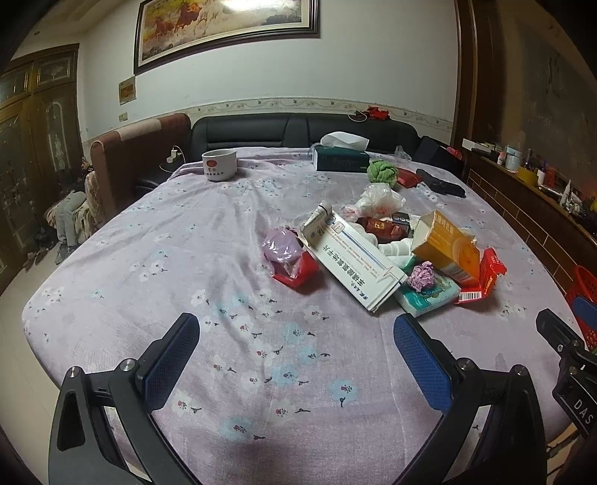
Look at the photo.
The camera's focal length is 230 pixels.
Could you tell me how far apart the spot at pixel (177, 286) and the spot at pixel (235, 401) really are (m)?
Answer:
0.146 m
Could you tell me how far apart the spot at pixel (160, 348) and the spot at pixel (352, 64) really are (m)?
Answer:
1.980 m
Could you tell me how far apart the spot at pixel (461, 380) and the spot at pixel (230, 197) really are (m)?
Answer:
0.435 m
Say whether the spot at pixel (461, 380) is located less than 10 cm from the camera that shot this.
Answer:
Yes
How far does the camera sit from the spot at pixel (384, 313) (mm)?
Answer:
212 mm
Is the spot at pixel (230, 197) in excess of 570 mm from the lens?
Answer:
No
